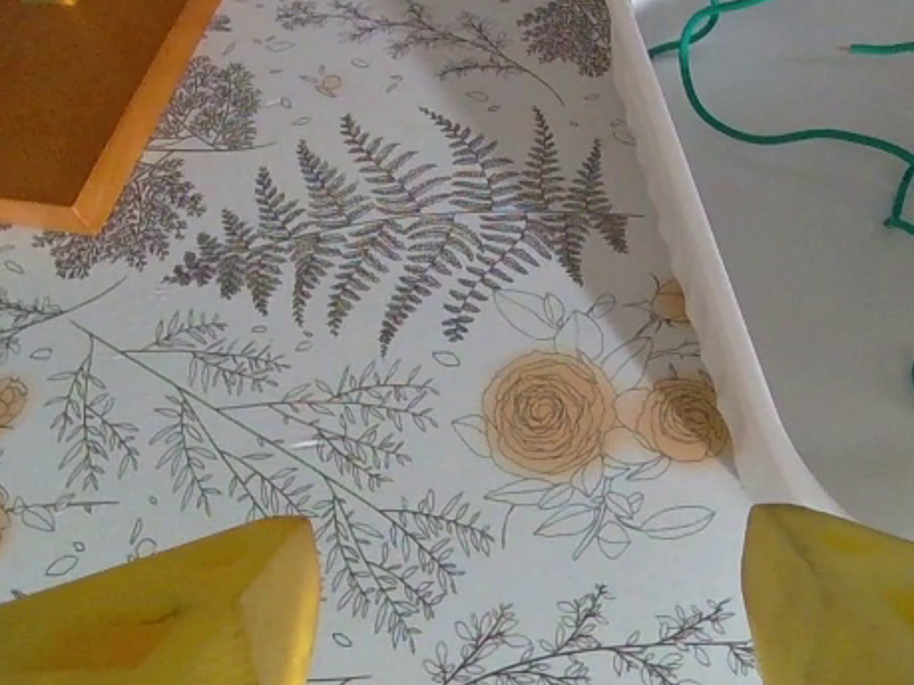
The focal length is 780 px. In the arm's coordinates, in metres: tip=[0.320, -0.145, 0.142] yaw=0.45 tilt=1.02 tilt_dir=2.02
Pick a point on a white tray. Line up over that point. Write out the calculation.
White tray: at (668, 186)
Where the gripper would land: (531, 659)
Error right in the picture ≈ 0.038 m
Error up in the picture ≈ 0.104 m
Picture right, in the arm's axes = (cos(yaw), sin(yaw)) = (cos(0.45), sin(0.45)) = (0.900, 0.435)
Picture up, in the arm's axes = (-sin(yaw), cos(yaw)) = (-0.435, 0.900)
Move = error right × picture right + error up × picture up = 0.038 × (0.900, 0.435) + 0.104 × (-0.435, 0.900) = (-0.011, 0.110) m
Goal = tip + move = (0.320, -0.145) + (-0.011, 0.110) = (0.309, -0.035) m
Distance to move = √((-0.011)² + 0.110²) = 0.111 m
Lined up before moving (within 0.02 m)? 0.111 ≥ 0.02, so no
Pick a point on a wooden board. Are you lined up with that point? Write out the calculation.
Wooden board: at (60, 16)
Where the gripper would land: (531, 659)
Error right in the picture ≈ -0.182 m
Error up in the picture ≈ 0.228 m
Picture right, in the arm's axes = (cos(yaw), sin(yaw)) = (cos(0.45), sin(0.45)) = (0.900, 0.435)
Picture up, in the arm's axes = (-sin(yaw), cos(yaw)) = (-0.435, 0.900)
Move = error right × picture right + error up × picture up = -0.182 × (0.900, 0.435) + 0.228 × (-0.435, 0.900) = (-0.263, 0.126) m
Goal = tip + move = (0.320, -0.145) + (-0.263, 0.126) = (0.057, -0.019) m
Distance to move = √((-0.263)² + 0.126²) = 0.292 m
Lined up (within 0.02 m)? 0.292 ≥ 0.02, so no
